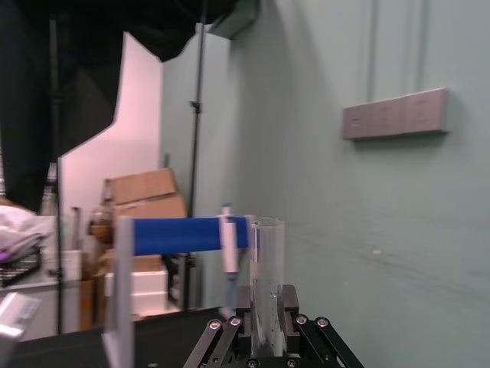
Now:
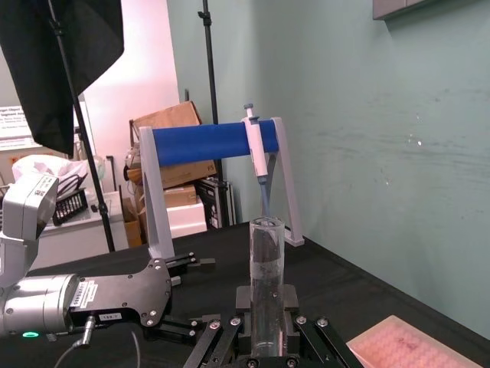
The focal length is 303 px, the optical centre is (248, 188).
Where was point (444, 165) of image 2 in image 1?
[397, 276]
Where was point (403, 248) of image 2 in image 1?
[360, 350]
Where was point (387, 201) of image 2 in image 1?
[347, 300]
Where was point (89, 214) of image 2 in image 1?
[43, 276]
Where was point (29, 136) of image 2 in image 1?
out of view
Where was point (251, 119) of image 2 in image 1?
[227, 218]
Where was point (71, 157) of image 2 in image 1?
[37, 213]
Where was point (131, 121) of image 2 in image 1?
[106, 180]
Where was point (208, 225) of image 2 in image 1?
[169, 295]
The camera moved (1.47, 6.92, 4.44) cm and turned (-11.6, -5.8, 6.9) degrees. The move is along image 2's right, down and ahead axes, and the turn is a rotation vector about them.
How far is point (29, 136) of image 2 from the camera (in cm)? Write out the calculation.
In image 1: out of view, so can't triangulate
Depth by eye ≈ 231.3 cm
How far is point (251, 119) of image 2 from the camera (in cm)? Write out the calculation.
In image 1: (227, 218)
Lens distortion: small
Corrected for the turn = (227, 218) rotated by (11.6, 5.8, -6.9) degrees = (258, 157)
Shift in y = 157 - 119 = 38 px
Pixels from centre = 157 - 188 = -31 px
Depth = (focal length * move down - pixels from centre * move ahead) / shift = (303 * 6.92 - (-31) * 4.44) / 38 = (2096.76 - (-137.64)) / 38 = 2234.4 / 38 = 58.8 cm
